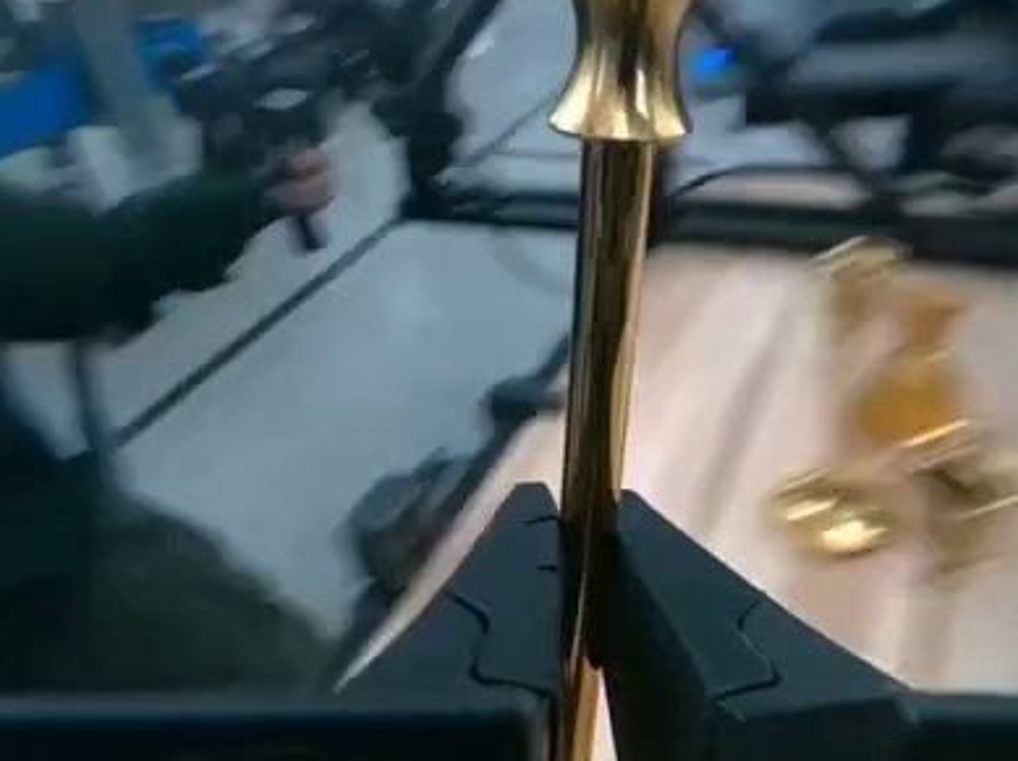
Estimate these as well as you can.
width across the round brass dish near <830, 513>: 0.06 m.
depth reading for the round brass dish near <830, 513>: 0.47 m.
